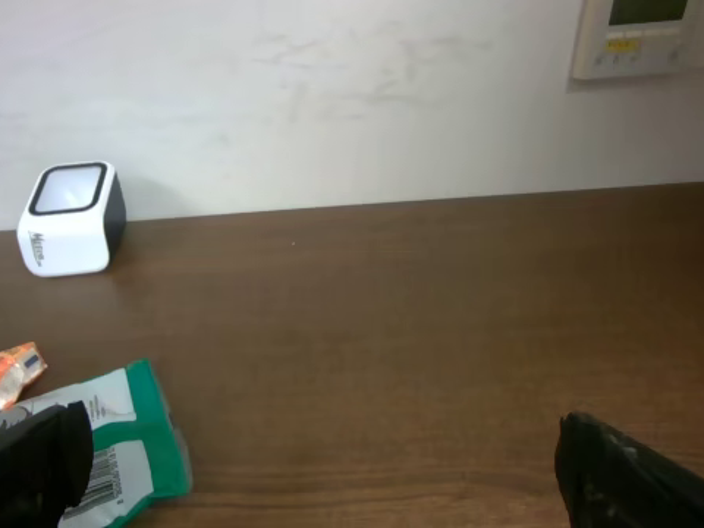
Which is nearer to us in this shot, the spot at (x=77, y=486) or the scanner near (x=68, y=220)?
spot at (x=77, y=486)

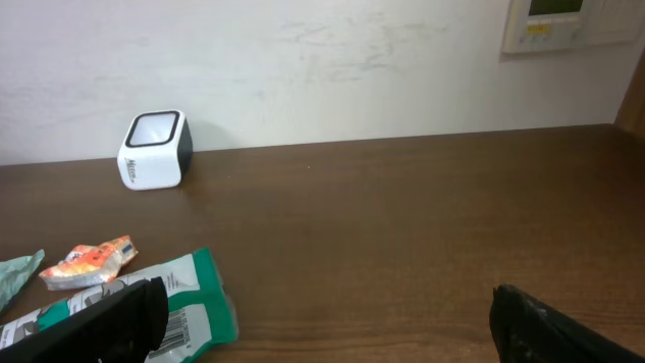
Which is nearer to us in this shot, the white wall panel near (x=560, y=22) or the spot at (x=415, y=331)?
spot at (x=415, y=331)

